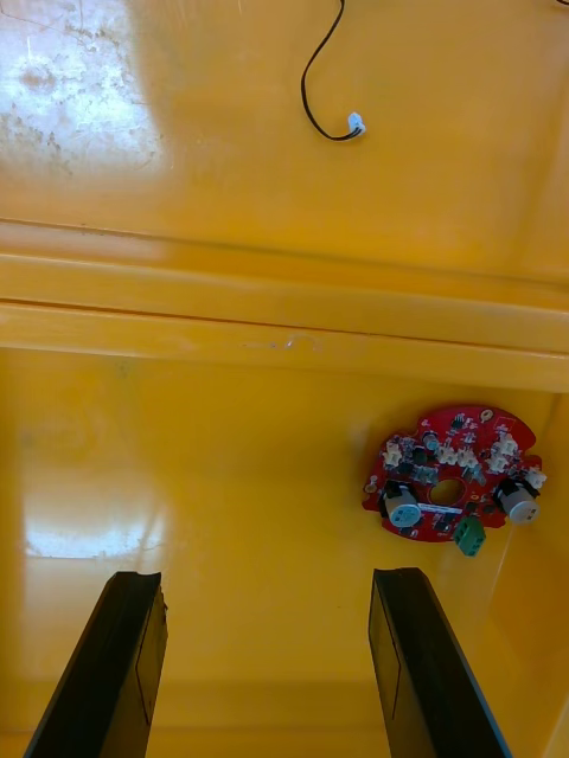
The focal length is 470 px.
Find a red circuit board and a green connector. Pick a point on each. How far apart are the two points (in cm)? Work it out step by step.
Red circuit board: at (483, 438), depth ≈ 23.6 cm
Green connector: at (468, 535), depth ≈ 25.5 cm
Offset in the image plane ≈ 5.7 cm
Depth offset = 25.5 - 23.6 = 1.9 cm
Total distance = √(offset in the image plane² + depth offset²) = √(5.7² + 1.9²) = 6.0 cm
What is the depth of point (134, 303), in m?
0.15
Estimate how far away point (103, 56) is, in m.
0.18
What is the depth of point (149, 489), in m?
0.24
